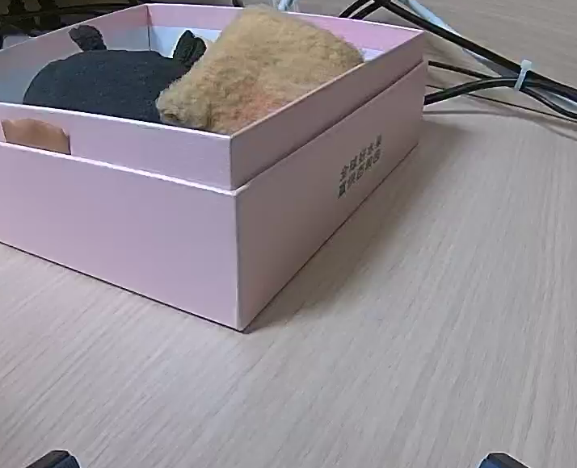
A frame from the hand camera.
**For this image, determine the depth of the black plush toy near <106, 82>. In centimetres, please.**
Depth: 24.5 centimetres.

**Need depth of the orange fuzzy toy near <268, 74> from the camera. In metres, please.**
Depth: 0.234 metres.

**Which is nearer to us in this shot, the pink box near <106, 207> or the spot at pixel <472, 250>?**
Pretty sure it's the pink box near <106, 207>.

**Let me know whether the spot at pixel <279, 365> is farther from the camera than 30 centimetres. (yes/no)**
no

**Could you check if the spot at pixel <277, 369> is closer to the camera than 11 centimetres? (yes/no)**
no

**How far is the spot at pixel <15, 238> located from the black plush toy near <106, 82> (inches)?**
Estimated: 3.0 inches.

